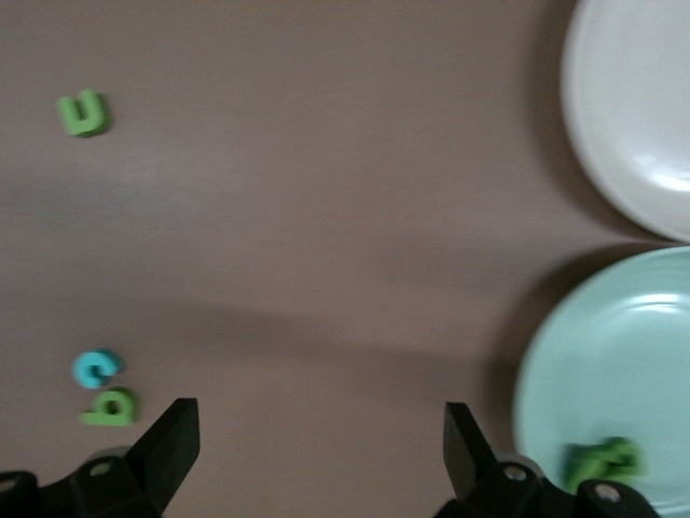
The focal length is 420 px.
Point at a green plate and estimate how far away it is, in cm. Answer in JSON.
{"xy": [635, 368], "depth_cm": 26.8}
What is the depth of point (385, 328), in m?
0.274
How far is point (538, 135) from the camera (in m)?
0.260
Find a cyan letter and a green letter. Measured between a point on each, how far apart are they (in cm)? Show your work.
Cyan letter: pixel (96, 368), depth: about 27.9 cm
Green letter: pixel (109, 408), depth: about 28.0 cm
Offset across the image: about 2.8 cm
Depth offset = 28.0 - 27.9 = 0.1 cm
Total distance = sqrt(offset across the image^2 + depth offset^2) = sqrt(2.8^2 + 0.1^2) = 2.8 cm
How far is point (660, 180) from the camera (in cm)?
25.7
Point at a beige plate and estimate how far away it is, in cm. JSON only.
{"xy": [635, 109], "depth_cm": 25.3}
